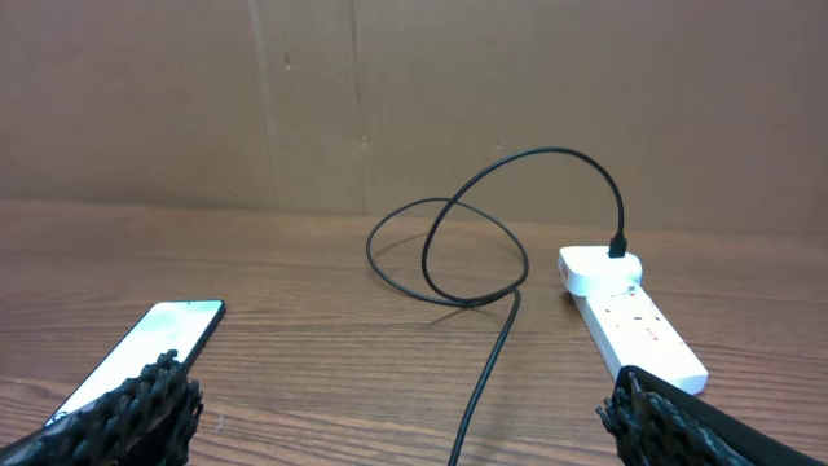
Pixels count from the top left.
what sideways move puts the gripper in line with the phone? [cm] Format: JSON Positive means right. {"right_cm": -22.4}
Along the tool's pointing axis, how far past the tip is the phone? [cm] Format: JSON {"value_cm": 25.1}
